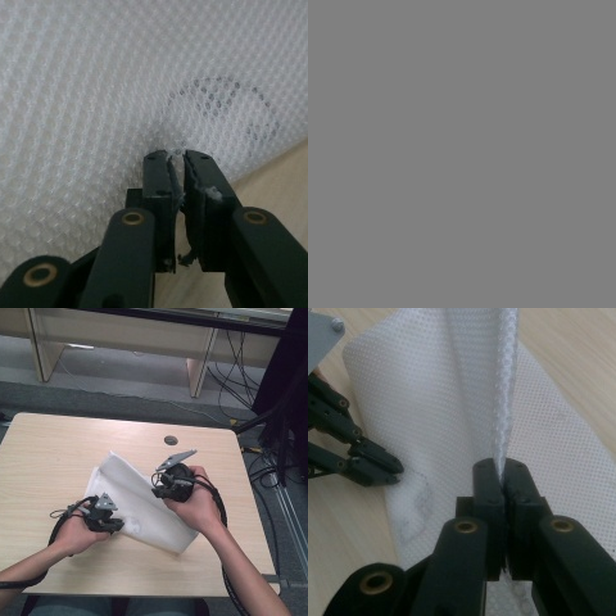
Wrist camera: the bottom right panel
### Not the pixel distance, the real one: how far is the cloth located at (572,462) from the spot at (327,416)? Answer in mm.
209 mm.

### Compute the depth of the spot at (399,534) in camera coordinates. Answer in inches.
9.0 in.

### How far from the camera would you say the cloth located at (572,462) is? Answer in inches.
10.1 in.

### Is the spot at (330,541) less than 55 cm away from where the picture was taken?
Yes.

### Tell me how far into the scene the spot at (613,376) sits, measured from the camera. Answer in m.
0.287 m.

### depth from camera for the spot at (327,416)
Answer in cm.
20.1 cm.

